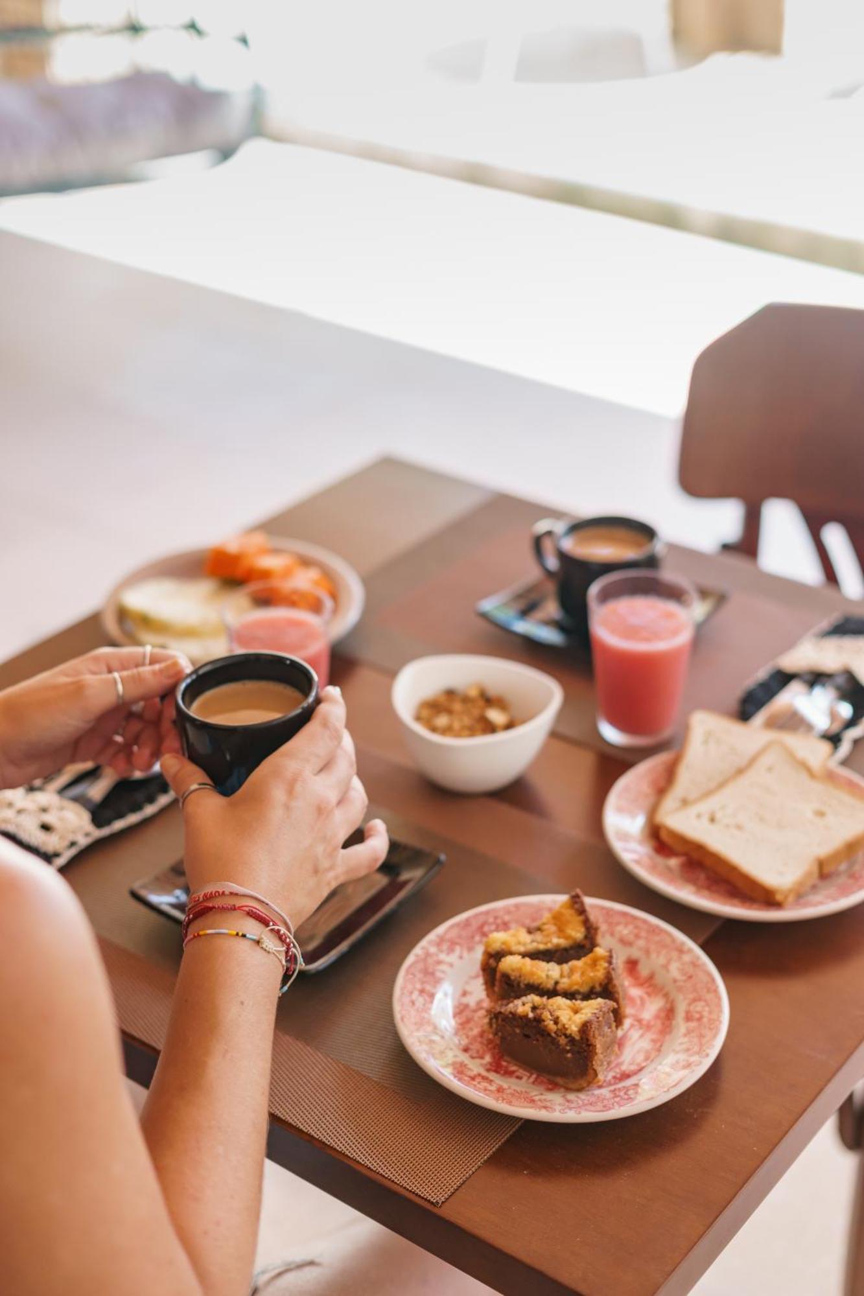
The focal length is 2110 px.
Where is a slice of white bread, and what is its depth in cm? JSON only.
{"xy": [725, 757], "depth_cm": 132.1}
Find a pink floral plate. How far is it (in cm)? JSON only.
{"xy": [645, 1038], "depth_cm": 111.3}
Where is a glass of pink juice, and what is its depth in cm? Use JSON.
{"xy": [640, 653], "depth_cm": 134.5}
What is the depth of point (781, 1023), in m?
1.130
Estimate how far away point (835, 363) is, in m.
1.688
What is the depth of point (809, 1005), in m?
1.143
